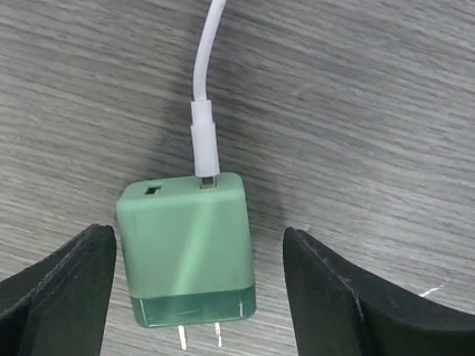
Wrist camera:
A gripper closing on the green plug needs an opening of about 3.8 centimeters.
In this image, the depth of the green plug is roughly 13.0 centimeters.
